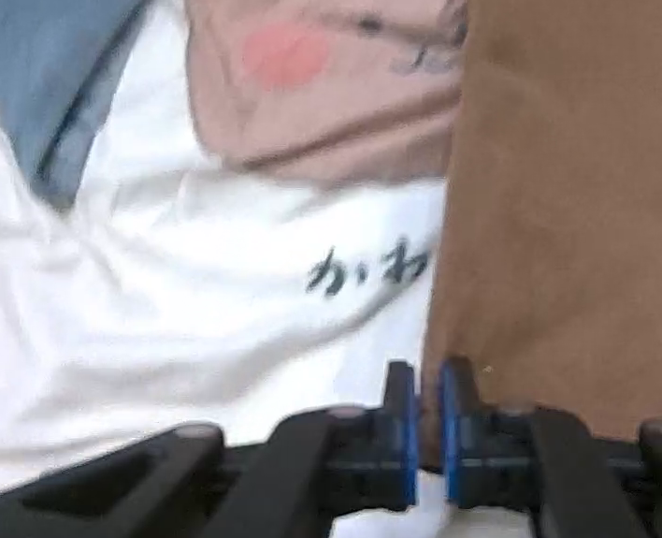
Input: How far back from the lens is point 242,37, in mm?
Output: 273 millimeters
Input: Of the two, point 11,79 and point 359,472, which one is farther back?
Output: point 11,79
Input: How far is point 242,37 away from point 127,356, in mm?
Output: 135 millimeters
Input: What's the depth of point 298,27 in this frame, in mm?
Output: 277 millimeters
